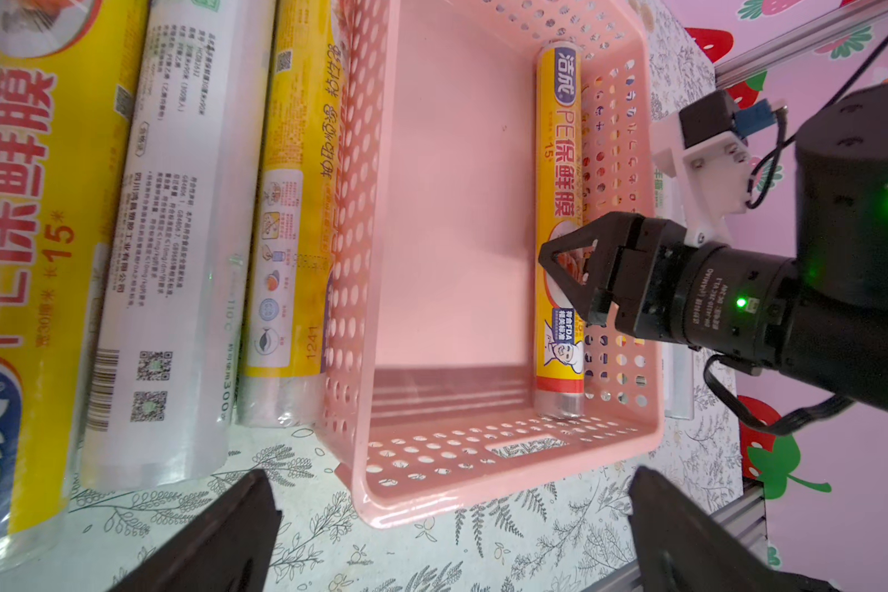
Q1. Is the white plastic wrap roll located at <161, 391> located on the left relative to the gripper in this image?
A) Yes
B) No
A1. A) Yes

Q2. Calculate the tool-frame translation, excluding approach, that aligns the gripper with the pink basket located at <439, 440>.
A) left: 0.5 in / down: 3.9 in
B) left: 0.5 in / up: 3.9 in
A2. A) left: 0.5 in / down: 3.9 in

